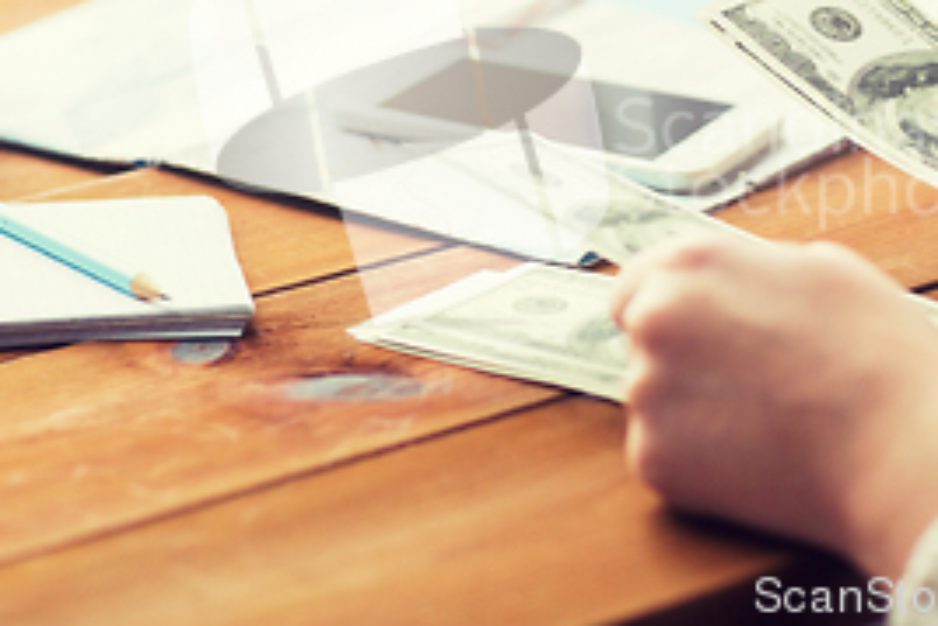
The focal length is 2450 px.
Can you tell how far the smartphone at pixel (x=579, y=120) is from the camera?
75.4 centimetres
